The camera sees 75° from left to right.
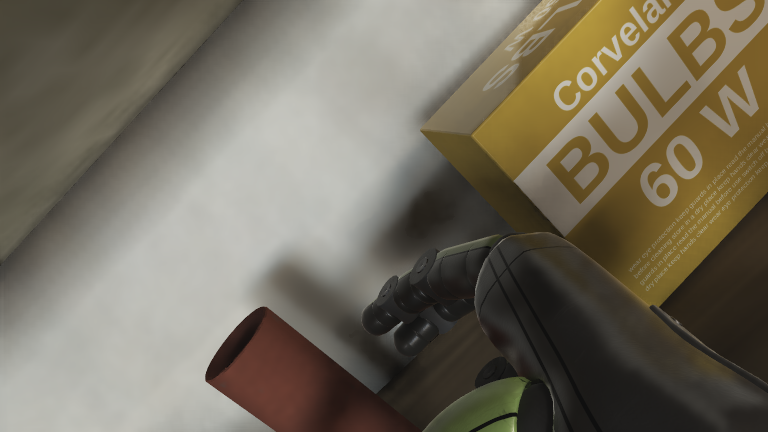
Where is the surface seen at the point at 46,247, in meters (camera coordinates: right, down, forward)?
(-0.180, 0.017, 0.269)

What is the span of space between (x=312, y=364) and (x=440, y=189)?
12.7cm

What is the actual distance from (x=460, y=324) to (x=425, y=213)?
0.234 ft

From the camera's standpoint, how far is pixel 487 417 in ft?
0.31

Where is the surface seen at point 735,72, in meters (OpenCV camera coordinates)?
(0.134, -0.055, 0.193)

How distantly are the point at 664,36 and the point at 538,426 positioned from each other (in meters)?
0.16

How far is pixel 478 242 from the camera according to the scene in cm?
15.6

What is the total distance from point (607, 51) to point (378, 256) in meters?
0.17

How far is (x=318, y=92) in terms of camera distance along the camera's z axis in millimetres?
267

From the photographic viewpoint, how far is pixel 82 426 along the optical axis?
11.83 inches

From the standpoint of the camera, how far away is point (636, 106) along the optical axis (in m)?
0.19

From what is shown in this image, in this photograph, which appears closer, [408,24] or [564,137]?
[564,137]

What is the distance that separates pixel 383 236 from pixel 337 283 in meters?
0.04

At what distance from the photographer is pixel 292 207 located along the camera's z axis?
28.2 centimetres

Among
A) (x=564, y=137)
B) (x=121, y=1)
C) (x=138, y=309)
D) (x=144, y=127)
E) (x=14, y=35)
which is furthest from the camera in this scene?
(x=138, y=309)

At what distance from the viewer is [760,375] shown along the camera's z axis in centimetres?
16.0

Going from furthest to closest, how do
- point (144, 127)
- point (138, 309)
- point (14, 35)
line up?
point (138, 309) → point (144, 127) → point (14, 35)

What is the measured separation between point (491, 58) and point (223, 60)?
13.3 centimetres

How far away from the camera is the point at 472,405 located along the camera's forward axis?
0.320 ft

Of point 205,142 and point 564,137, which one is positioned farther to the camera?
point 205,142

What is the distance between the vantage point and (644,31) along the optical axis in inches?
7.14

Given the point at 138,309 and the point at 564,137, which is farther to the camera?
the point at 138,309

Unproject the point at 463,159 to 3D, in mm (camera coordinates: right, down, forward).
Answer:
(34, -24, 214)
